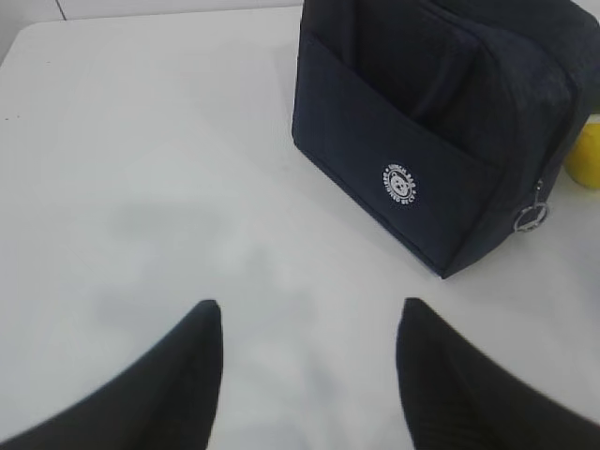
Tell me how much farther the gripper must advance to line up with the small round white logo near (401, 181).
approximately 24 centimeters

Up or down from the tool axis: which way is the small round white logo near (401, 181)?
down

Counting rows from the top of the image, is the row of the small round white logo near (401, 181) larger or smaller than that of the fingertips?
smaller

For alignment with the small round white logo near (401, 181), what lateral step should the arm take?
right 8 centimeters

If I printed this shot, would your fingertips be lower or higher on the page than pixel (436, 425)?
higher

